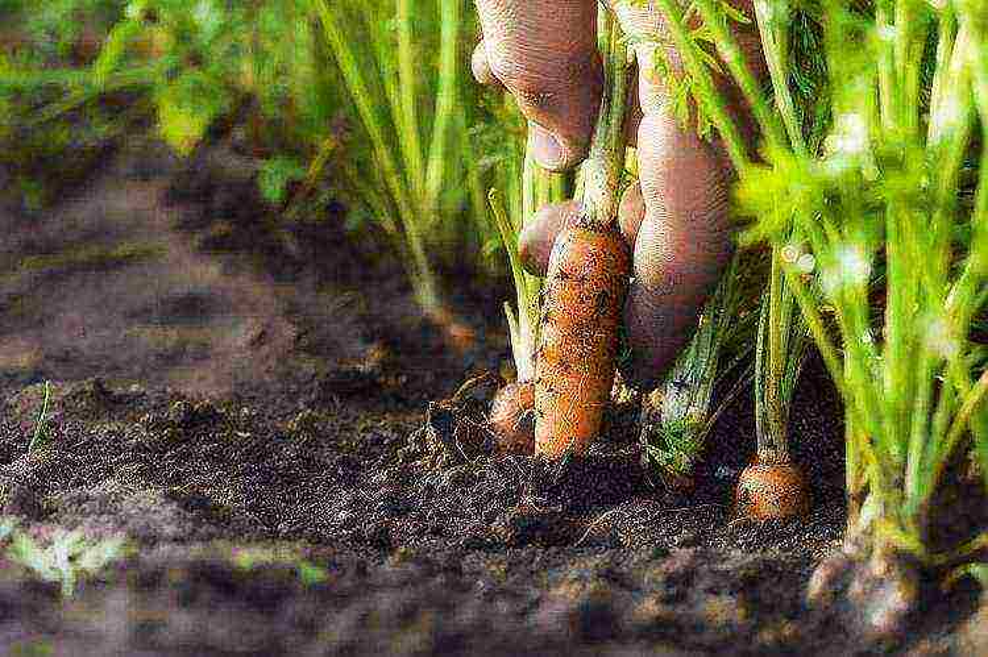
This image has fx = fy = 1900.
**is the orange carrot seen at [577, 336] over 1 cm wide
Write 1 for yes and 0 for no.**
1

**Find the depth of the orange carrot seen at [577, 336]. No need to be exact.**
60 cm.

